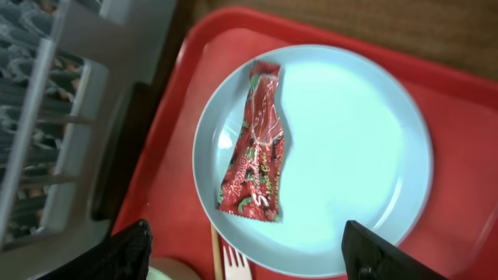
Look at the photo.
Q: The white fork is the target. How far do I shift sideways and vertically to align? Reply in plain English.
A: 0.4 in to the left and 5.1 in down in the gripper frame.
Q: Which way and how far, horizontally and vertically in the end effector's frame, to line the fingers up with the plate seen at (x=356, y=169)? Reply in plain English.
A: To center the plate seen at (x=356, y=169) on the tool axis, the gripper moves 3.5 in to the right and 1.4 in down.
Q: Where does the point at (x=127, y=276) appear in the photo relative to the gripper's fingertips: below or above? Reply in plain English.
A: In the photo, the point at (x=127, y=276) is below the gripper's fingertips.
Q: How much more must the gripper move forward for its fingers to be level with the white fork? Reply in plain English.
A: About 3.4 in.
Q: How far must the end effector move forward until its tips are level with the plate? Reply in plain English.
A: 4.1 in forward.
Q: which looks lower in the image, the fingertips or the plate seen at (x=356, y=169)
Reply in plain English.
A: The fingertips are lower in the image.
